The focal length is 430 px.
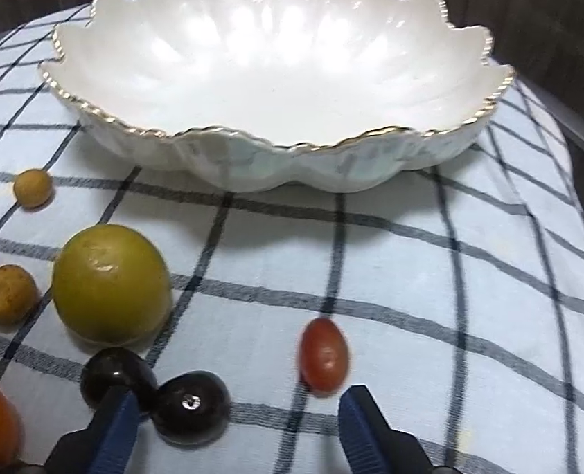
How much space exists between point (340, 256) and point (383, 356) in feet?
0.18

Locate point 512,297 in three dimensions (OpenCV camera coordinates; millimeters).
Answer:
(110, 27, 190)

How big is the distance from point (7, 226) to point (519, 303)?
0.27 metres

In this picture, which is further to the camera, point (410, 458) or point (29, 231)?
point (29, 231)

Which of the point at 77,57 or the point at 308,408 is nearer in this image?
the point at 308,408

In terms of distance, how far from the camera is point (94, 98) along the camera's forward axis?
9.12 inches

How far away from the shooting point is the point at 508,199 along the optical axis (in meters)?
0.24

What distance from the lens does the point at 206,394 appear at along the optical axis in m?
0.13

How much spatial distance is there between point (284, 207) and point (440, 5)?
218mm

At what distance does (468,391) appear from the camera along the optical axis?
6.24 inches

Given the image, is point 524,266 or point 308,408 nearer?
point 308,408

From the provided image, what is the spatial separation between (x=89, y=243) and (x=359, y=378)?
115mm

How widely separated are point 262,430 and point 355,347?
5.1 centimetres

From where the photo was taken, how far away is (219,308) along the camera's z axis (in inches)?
7.01

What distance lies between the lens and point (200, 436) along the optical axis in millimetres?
129

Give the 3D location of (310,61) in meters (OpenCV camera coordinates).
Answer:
(0.018, -0.142, 0.327)

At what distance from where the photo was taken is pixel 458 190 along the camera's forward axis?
0.24 metres

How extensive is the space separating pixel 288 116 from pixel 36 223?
16.6 centimetres

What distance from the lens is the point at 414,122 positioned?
0.27 metres

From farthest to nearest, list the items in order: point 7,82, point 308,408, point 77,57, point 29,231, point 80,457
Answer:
1. point 7,82
2. point 77,57
3. point 29,231
4. point 308,408
5. point 80,457

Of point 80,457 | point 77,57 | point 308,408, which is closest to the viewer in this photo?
point 80,457

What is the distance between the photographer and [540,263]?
0.669ft

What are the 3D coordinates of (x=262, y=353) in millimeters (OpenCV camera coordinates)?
(-11, 46, 165)
